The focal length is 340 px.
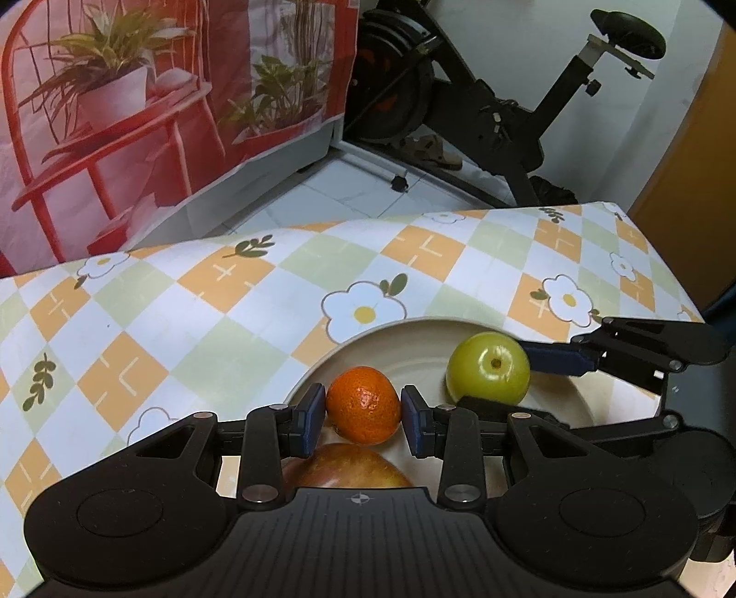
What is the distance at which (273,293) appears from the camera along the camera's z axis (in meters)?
0.236

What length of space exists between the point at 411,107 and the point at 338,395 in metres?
1.088

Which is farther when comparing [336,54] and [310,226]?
[336,54]

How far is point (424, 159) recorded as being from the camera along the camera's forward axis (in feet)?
3.904

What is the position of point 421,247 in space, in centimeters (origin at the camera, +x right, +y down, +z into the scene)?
(5.0, -5.3, 27.8)

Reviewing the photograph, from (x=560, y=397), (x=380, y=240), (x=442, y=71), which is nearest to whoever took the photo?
(x=560, y=397)

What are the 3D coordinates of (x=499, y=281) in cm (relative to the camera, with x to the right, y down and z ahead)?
(11.3, -2.4, 26.4)

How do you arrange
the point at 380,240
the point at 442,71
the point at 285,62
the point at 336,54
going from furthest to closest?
the point at 442,71 > the point at 336,54 > the point at 285,62 > the point at 380,240

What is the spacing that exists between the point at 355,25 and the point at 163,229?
776 millimetres

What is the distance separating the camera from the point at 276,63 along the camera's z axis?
25.77 inches

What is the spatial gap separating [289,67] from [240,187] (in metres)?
0.351

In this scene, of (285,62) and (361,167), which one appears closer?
(285,62)

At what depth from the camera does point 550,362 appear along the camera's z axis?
0.174 metres

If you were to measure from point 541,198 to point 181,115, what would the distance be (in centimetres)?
114.0

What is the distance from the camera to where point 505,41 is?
82.7cm

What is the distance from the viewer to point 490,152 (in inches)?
37.37

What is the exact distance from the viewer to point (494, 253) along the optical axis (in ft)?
0.932

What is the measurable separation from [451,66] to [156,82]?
79.6 cm

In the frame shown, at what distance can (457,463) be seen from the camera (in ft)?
0.238

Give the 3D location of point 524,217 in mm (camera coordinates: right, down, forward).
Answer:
(175, -101, 329)

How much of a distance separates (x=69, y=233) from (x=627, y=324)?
0.783 metres

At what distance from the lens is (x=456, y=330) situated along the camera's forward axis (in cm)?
20.4

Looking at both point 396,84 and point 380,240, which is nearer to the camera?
point 380,240
